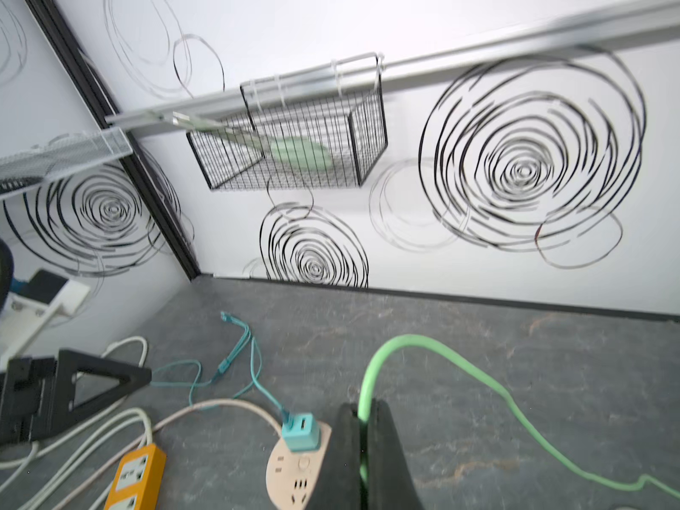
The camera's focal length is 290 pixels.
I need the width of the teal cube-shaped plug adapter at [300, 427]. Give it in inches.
My estimate is 2 inches.
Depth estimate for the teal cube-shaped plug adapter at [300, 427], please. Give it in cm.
The teal cube-shaped plug adapter at [300, 427] sits about 36 centimeters away.
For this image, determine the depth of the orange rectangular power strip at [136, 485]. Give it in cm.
Roughly 38 centimeters.
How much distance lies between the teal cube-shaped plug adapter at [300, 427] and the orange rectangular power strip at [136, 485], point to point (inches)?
The distance is about 9 inches.
